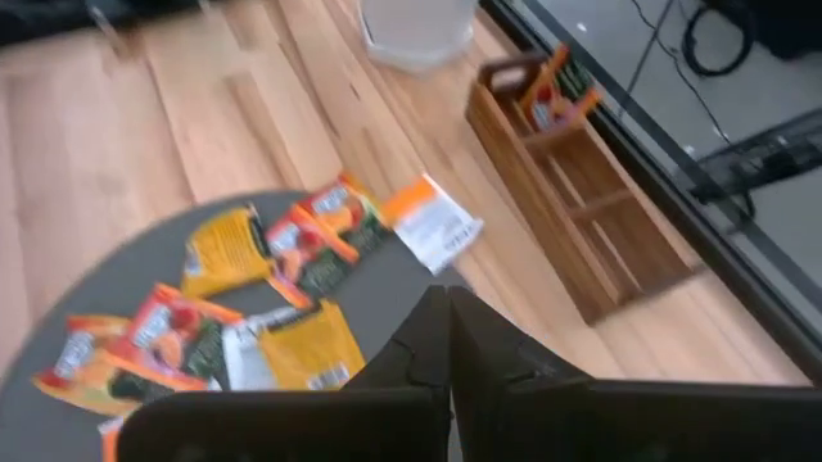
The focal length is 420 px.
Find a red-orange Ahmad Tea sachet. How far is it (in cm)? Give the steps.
Position in the image: (167, 350)
Edges: (161, 383), (192, 299)
Size in pixels = sqrt((192 - 161)^2 + (383 - 299)^2) = 90 px
Physical size: about 6.3 cm
Depth = focal length * physical size / size in pixels = 420 * 6.3 / 90 = 29.4 cm
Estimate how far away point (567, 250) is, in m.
0.335
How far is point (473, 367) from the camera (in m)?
0.077
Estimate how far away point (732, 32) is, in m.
1.764
